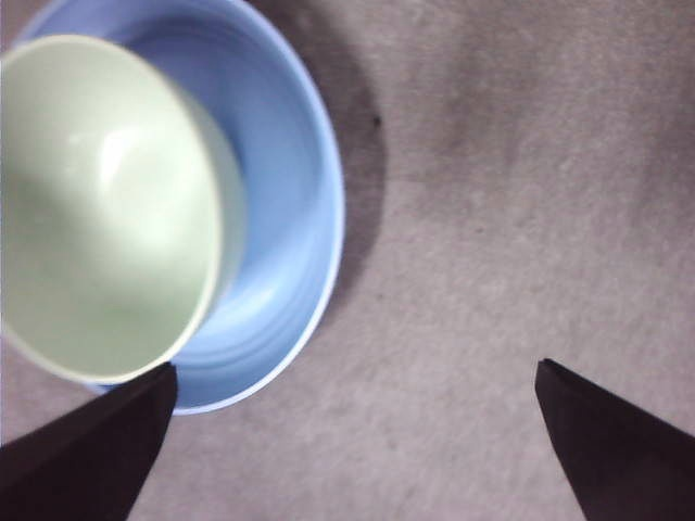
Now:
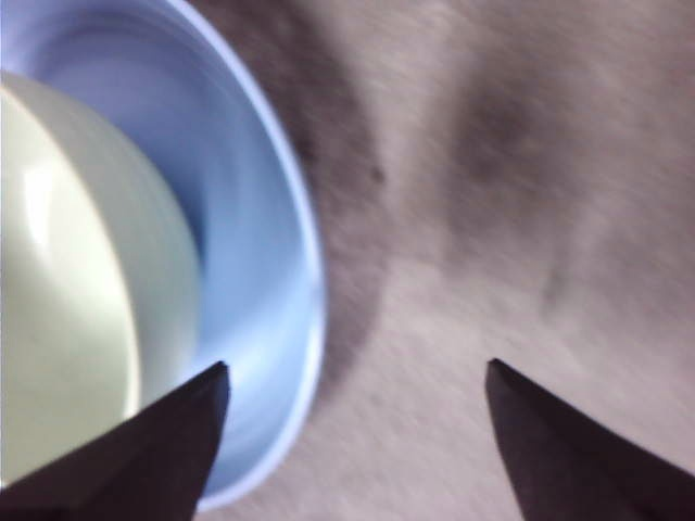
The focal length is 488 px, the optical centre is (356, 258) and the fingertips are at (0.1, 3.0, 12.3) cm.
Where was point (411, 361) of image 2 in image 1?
[405, 260]
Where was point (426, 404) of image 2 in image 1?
[418, 292]
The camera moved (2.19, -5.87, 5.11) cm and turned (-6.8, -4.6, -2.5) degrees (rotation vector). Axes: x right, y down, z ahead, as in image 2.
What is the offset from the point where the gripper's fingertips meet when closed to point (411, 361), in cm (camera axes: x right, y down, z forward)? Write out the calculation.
Match in image 1: (405, 260)
Lens distortion: small
Corrected for the turn = (405, 260) rotated by (6.8, 4.6, 2.5) degrees = (447, 205)
Parallax in y = 205 − 361 = -156 px
Pixels from centre = 205 − 258 = -53 px
Depth = (focal length × move down − pixels from centre × move ahead) ÷ parallax = (488 × (-5.87) − (-53) × 5.11) ÷ (-156) = (-2864.56 − (-270.83)) ÷ (-156) = -2593.73 ÷ (-156) = 16.6 cm
Right of the camera = (x − centre x) × depth ÷ focal length = (411 − 356) × 16.6 ÷ 488 = 1.9 cm
Down from the camera = (y − centre y) × depth ÷ focal length = (361 − 258) × 16.6 ÷ 488 = 3.5 cm
From the fingertips = (right, down, depth) − fingertips = (1.9, 3.5, 16.6) − (0.1, 3.0, 12.3) = (1.8, 0.5, 4.3) cm
Between the fingers? no
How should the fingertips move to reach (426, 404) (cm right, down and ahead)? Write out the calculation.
Match in image 1: (418, 292)
Lens distortion: small
Corrected for the turn = (418, 292) rotated by (6.8, 4.6, 2.5) degrees = (458, 238)
Parallax in y = 238 − 404 = -166 px
Pixels from centre = 238 − 258 = -20 px
Depth = (focal length × move down − pixels from centre × move ahead) ÷ parallax = (488 × (-5.87) − (-20) × 5.11) ÷ (-166) = (-2864.56 − (-102.2)) ÷ (-166) = -2762.36 ÷ (-166) = 16.6 cm
Right of the camera = (x − centre x) × depth ÷ focal length = (426 − 356) × 16.6 ÷ 488 = 2.4 cm
Down from the camera = (y − centre y) × depth ÷ focal length = (404 − 258) × 16.6 ÷ 488 = 5.0 cm
From the fingertips = (right, down, depth) − fingertips = (2.4, 5.0, 16.6) − (0.1, 3.0, 12.3) = (2.3, 2.0, 4.3) cm
Between the fingers? no
